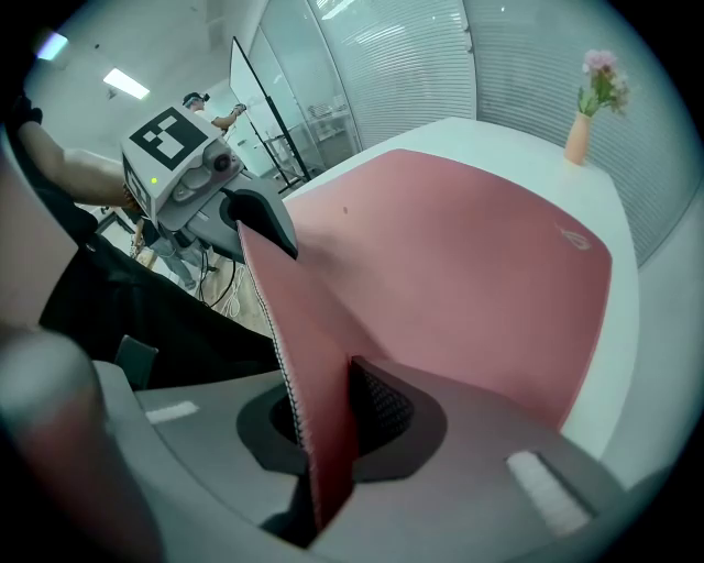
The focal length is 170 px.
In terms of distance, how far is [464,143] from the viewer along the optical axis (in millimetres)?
280

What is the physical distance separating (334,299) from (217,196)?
155 millimetres

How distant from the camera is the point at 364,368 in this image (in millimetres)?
90

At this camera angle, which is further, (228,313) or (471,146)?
(228,313)

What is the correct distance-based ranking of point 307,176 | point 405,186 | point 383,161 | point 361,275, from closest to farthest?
point 361,275 < point 405,186 < point 383,161 < point 307,176

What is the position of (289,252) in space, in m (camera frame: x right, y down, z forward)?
(-0.065, -0.027, 0.169)

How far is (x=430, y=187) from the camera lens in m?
0.207

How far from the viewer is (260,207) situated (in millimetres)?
159

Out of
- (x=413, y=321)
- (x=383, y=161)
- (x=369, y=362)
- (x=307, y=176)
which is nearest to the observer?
(x=369, y=362)

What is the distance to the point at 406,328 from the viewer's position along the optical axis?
0.415 ft

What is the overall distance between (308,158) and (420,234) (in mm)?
3063

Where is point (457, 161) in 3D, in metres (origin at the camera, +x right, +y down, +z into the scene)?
(0.203, -0.223, 0.246)

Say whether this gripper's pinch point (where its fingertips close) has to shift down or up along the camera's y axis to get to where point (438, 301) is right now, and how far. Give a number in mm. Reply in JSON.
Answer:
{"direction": "up", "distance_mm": 32}

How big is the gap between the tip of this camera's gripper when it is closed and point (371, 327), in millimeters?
37

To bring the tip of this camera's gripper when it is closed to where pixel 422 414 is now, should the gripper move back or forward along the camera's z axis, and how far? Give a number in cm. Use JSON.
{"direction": "back", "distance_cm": 5.7}

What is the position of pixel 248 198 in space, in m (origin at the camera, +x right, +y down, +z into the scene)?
(-0.110, -0.084, 0.150)

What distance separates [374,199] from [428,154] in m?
0.202

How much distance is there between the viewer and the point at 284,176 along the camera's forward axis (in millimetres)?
2252

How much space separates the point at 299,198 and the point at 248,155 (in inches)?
143.87

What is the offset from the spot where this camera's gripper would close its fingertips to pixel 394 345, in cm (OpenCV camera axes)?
(4.1, 0.1, 1.5)

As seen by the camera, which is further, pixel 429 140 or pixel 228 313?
pixel 228 313

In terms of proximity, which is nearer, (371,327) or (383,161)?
(371,327)

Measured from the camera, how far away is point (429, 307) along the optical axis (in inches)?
5.14

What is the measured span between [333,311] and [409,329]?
64 mm

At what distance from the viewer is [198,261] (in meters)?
1.695

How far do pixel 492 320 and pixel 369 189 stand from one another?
0.780 feet

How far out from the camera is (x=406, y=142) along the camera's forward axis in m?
0.349
